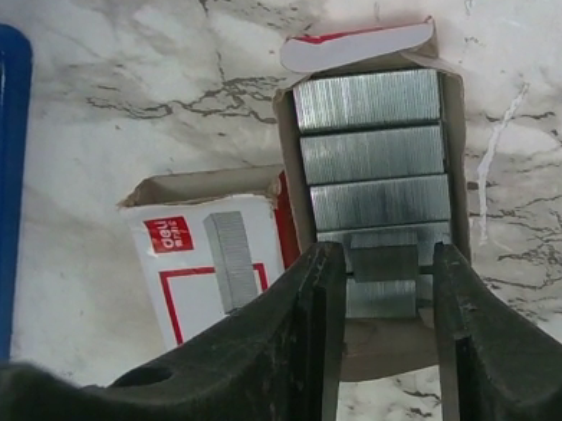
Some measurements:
Comparing point 196,91 and point 219,390, the smaller distance from the camera belongs to point 219,390.
Taking depth into account, point 170,266 and point 196,91 are 0.044 m apart.
The straight-line distance between point 236,197 and point 312,227 is 0.022 m.
Along the camera's viewing axis, point 170,266 is 0.165 m out.
A straight line from point 470,105 to point 219,390 would be 0.106 m long.
The estimated depth of point 236,197 from the camera is 0.153 m.
